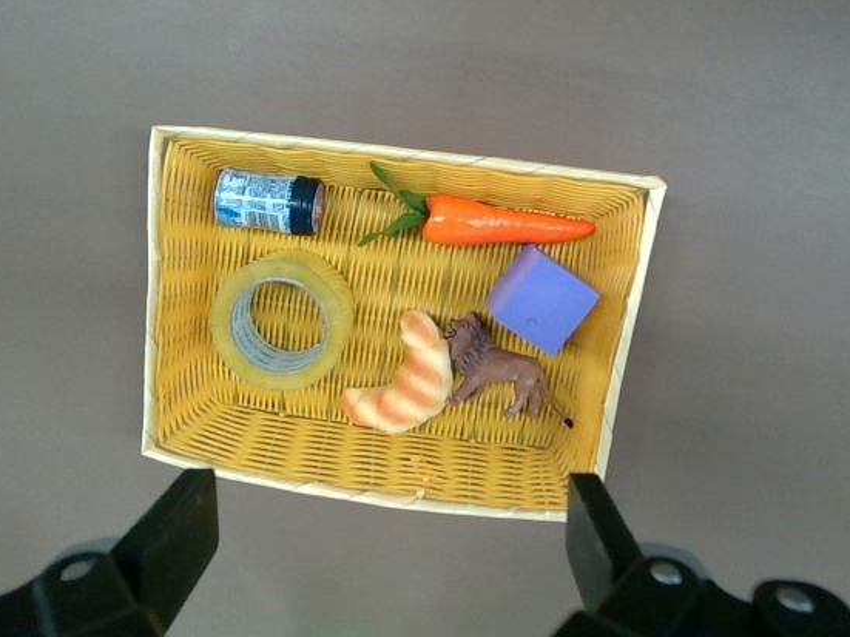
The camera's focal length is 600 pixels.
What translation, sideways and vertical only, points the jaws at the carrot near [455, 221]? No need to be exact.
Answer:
right 29 mm / up 61 mm
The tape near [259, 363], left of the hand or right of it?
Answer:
left
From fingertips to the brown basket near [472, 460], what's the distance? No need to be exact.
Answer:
around 388 mm
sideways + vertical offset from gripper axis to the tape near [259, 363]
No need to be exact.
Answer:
left 135 mm / down 58 mm
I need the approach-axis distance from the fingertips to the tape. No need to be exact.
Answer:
around 335 mm
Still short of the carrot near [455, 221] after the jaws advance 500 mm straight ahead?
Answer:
nope
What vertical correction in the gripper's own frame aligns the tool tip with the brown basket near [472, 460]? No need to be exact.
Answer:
down 153 mm
